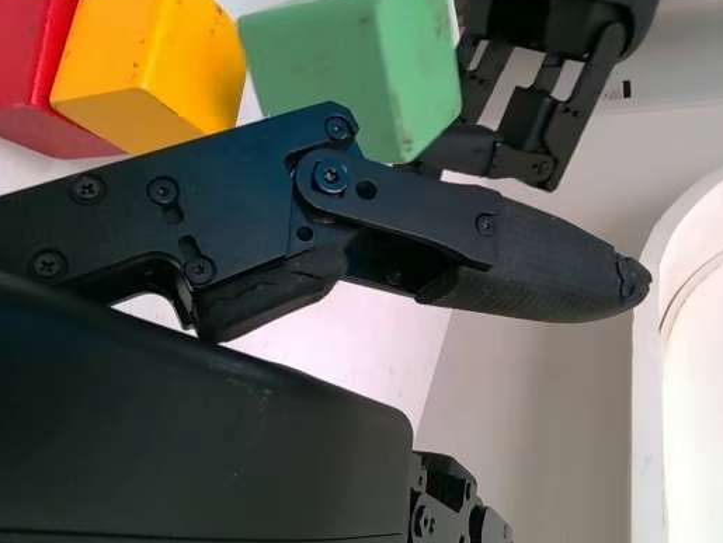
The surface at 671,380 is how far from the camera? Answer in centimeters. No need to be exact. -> It's roughly 90 cm from the lens.
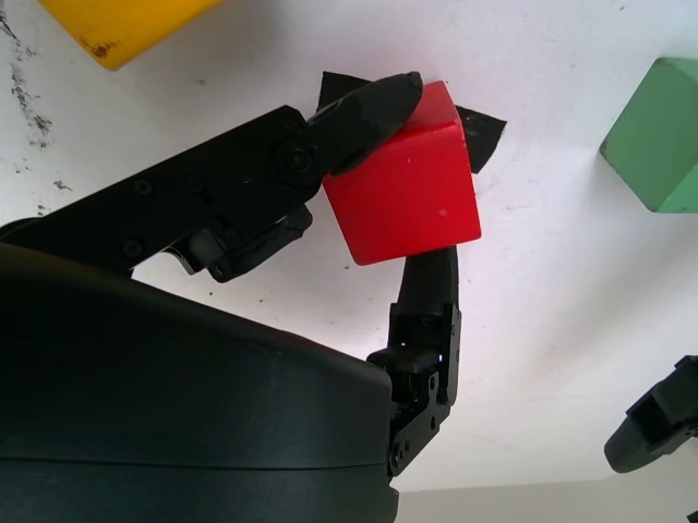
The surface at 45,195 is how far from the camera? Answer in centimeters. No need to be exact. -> It's roughly 19 cm from the lens.
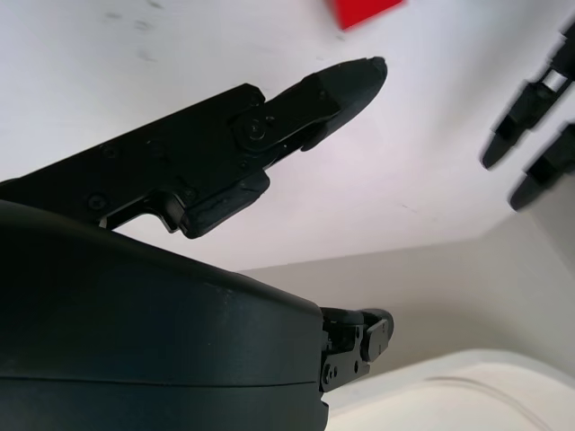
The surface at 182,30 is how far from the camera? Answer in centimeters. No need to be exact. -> It's roughly 27 cm from the lens.
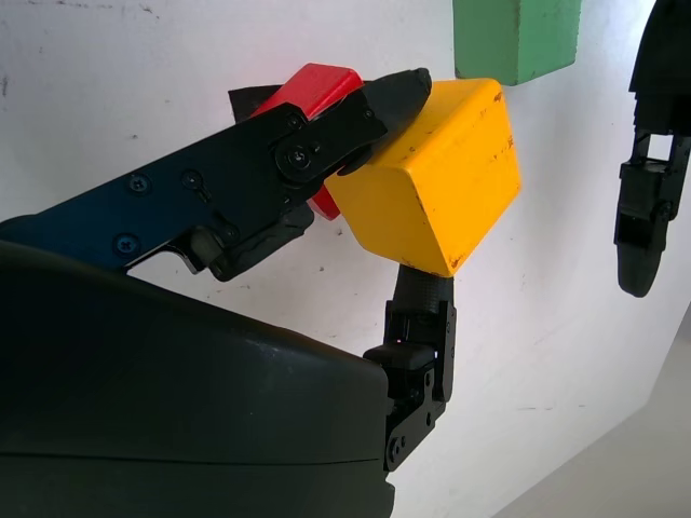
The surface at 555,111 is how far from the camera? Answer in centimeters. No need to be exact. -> It's roughly 32 cm from the lens.
